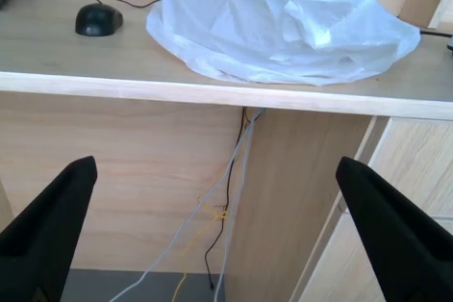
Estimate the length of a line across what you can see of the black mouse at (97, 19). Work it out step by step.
Physical size ≈ 6.4 cm
Edges: (76, 19), (122, 19)
Size in pixels = 122 - 76 = 46 px
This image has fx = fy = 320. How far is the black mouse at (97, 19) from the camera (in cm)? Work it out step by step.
Depth = focal length × physical size / size in pixels = 320 × 6.4 / 46 = 44.5 cm
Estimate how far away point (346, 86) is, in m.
0.312
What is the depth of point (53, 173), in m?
0.945
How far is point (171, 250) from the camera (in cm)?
113.1
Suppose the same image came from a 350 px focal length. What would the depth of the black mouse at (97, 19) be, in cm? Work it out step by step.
Depth = focal length × physical size / size in pixels = 350 × 6.4 / 46 = 48.7 cm
